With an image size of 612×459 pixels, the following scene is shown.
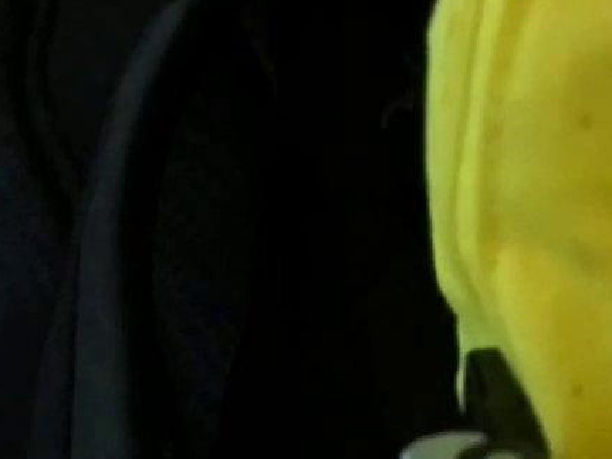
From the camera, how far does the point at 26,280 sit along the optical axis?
364 mm

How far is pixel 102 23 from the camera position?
0.38 metres

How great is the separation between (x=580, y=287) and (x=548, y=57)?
0.03m

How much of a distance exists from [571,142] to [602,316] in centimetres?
2.2

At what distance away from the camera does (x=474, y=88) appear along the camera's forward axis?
5.18 inches

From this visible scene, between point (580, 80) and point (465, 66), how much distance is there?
0.049 feet

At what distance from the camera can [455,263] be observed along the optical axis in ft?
0.46

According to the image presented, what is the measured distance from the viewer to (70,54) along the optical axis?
14.97 inches

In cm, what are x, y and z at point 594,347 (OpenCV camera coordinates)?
(3.6, 1.5, 12.8)

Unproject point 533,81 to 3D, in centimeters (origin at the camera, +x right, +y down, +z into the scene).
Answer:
(2.8, -1.8, 12.8)

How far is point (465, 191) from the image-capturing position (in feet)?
0.44

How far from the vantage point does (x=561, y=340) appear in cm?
12.9

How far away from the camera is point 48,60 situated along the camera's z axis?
38.3cm

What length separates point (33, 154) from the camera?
1.255ft

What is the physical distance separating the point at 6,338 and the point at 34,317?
0.037 feet

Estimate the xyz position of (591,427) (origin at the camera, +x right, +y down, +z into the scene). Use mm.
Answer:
(36, 25, 128)
